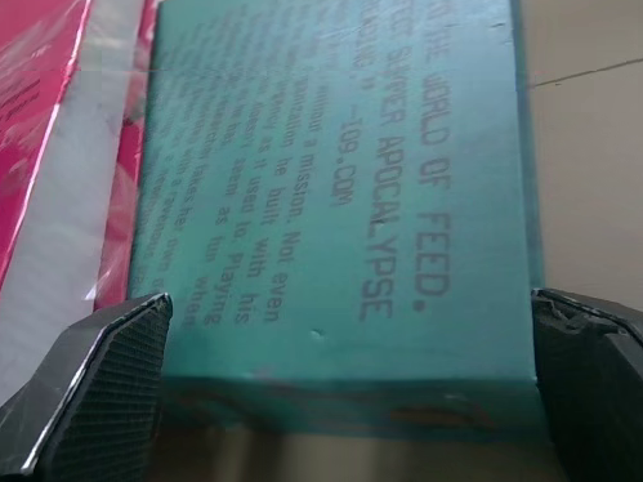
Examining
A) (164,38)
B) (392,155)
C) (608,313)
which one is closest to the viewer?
(608,313)

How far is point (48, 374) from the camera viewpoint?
65 millimetres

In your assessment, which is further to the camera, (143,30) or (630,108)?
(143,30)

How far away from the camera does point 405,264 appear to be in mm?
88

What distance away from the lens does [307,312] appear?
90 mm

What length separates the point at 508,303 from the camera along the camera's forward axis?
0.257ft

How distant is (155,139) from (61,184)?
0.037 meters

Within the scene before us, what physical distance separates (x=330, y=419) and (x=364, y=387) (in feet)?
0.058

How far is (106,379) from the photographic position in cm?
6.9

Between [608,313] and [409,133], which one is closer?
[608,313]

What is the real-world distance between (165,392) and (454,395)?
0.056 metres

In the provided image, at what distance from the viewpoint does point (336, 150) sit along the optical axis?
112 millimetres

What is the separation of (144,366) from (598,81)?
5.06 inches

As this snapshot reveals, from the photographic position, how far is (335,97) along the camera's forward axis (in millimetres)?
122

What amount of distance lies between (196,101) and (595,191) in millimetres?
108

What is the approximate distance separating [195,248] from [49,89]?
71mm

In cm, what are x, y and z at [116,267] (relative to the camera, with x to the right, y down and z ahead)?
(-4.8, 0.6, 11.8)

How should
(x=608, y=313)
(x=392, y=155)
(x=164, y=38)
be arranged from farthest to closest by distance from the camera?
(x=164, y=38), (x=392, y=155), (x=608, y=313)

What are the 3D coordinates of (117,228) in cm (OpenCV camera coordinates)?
(-5.0, -0.3, 12.4)

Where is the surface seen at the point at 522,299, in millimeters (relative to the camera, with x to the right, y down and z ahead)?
(30, 9, 78)

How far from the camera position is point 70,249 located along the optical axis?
0.365 ft

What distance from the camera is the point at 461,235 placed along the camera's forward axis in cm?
8.3

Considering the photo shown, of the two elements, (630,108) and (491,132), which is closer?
(491,132)
